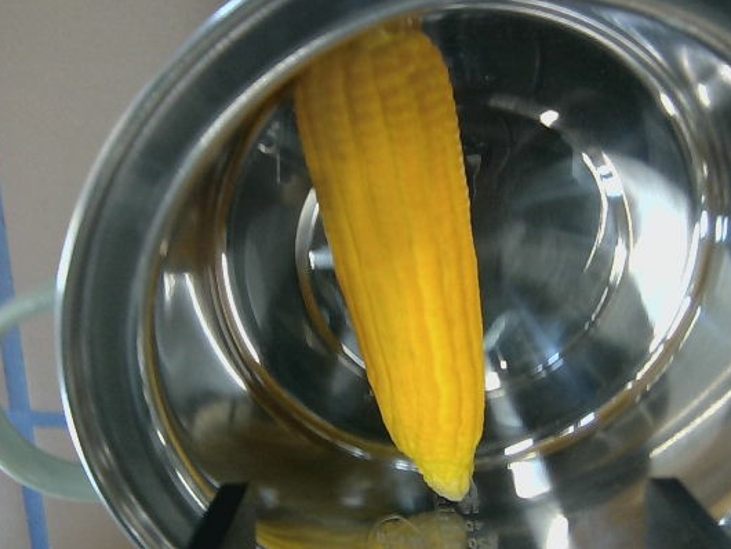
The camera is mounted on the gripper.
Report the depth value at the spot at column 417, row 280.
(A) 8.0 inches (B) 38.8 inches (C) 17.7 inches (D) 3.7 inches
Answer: A
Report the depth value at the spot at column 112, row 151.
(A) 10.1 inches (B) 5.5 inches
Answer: B
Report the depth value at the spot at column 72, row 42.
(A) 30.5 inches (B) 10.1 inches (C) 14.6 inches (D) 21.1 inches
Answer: B
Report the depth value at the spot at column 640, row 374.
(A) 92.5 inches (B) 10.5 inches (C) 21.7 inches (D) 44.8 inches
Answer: B
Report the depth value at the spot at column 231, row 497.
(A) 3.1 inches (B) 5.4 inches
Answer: B
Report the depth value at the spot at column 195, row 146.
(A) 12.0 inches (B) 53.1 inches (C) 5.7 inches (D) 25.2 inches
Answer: C
